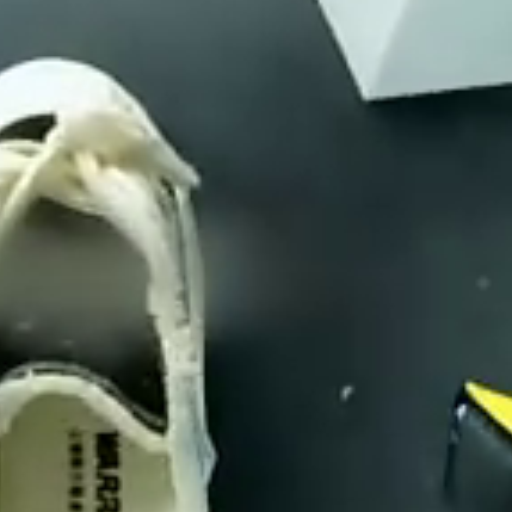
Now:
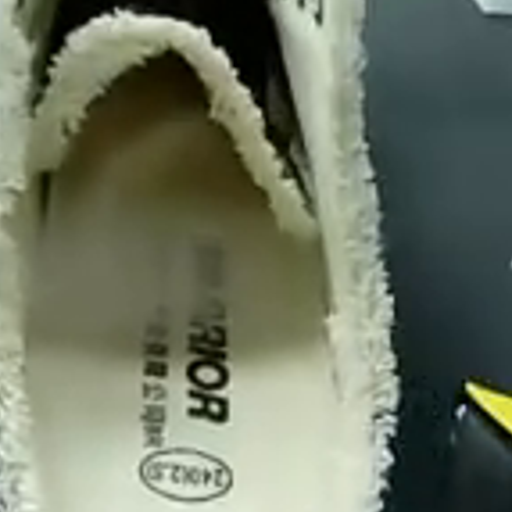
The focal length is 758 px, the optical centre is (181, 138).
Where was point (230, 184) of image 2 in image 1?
[128, 382]
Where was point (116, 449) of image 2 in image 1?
out of view
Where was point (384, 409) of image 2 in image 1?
out of view
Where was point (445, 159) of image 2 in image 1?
[311, 282]
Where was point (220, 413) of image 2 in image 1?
out of view
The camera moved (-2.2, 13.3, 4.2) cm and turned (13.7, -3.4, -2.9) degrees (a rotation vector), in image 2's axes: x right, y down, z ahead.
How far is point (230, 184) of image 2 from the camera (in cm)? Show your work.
Same point in image 1: (128, 382)
Lens distortion: too large to triangulate
Depth ≈ 18.9 cm
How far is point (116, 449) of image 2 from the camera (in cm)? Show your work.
Same point in image 1: out of view, so can't triangulate
Depth ≈ 13.5 cm
